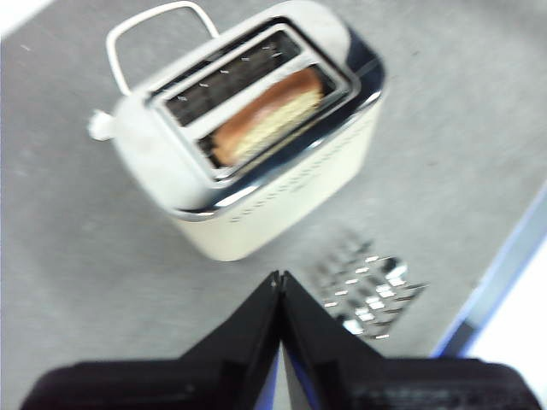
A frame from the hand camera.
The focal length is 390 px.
Query: depth from camera for the spot at pixel <366, 82>
(Unit: millimeters) Leave out the unit.
Result: 361
Query: depth from camera for the toaster at <257, 206>
(Unit: millimeters) Leave out the unit.
Result: 360
Query: depth from camera for the spot at pixel <281, 317>
(Unit: millimeters) Leave out the unit.
Result: 112
Query: depth from camera for the spot at pixel <8, 48>
(Unit: millimeters) Leave out the unit.
Result: 624
Query: depth from camera for the spot at pixel <50, 35>
(Unit: millimeters) Leave out the unit.
Result: 631
Query: depth from camera for the spot at pixel <354, 244>
(Unit: millimeters) Leave out the unit.
Result: 493
